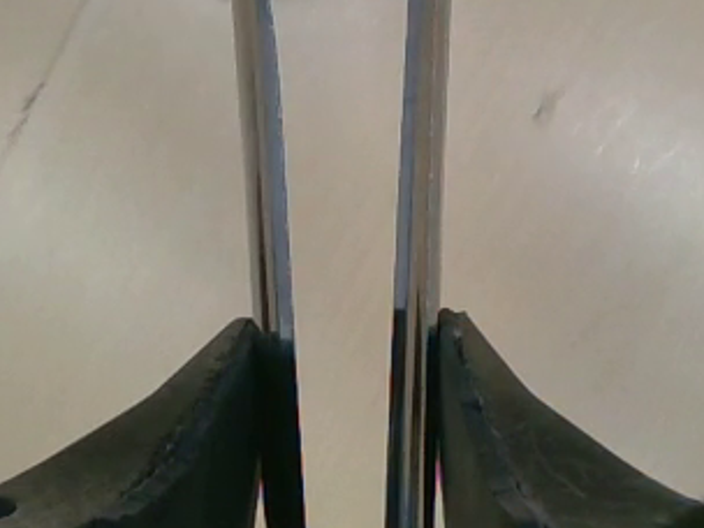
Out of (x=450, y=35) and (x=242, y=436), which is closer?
(x=242, y=436)

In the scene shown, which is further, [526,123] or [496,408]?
[526,123]

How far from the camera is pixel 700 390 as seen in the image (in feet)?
0.911

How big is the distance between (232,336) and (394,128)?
151 millimetres

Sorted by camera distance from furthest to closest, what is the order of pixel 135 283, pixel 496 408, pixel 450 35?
1. pixel 135 283
2. pixel 450 35
3. pixel 496 408

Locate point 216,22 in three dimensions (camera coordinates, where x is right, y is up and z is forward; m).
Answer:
(-0.041, 0.073, 0.274)

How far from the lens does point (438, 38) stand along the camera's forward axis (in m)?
0.267

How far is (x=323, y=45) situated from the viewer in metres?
0.272

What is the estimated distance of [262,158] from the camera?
0.279 m

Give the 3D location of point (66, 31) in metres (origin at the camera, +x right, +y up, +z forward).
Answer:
(-0.087, 0.071, 0.278)

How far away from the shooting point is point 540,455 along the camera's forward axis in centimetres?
8.8

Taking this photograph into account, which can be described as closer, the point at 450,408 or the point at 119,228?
the point at 450,408

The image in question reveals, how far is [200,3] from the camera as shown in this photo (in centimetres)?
27.3

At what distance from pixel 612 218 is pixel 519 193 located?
0.029 meters

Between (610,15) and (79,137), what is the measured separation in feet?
0.539

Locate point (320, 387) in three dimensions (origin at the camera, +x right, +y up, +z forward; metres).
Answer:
(-0.010, -0.038, 0.289)

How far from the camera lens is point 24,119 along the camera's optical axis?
28.4 centimetres

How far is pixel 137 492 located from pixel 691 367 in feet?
0.762

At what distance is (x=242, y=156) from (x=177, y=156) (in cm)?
2.0

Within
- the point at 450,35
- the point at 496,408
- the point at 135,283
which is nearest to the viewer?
the point at 496,408

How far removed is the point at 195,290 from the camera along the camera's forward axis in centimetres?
28.7

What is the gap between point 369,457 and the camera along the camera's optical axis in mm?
291

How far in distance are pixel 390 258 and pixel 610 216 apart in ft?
0.221
